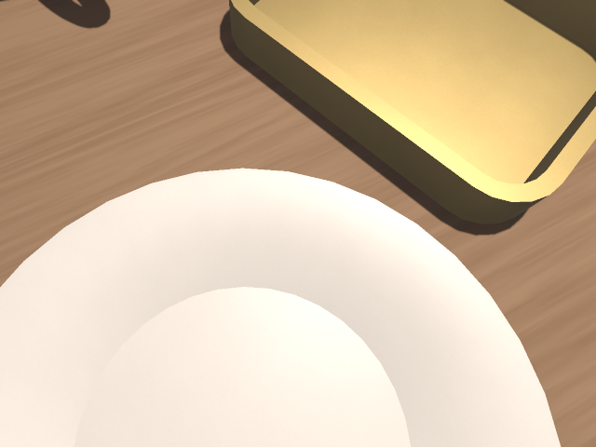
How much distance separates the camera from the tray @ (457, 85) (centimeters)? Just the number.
19.8
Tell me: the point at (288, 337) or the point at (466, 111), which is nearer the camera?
point at (288, 337)
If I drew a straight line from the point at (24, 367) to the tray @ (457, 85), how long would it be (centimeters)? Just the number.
20.1
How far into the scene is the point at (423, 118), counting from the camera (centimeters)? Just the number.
19.1
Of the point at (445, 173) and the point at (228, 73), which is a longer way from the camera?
point at (228, 73)
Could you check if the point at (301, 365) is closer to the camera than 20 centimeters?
Yes
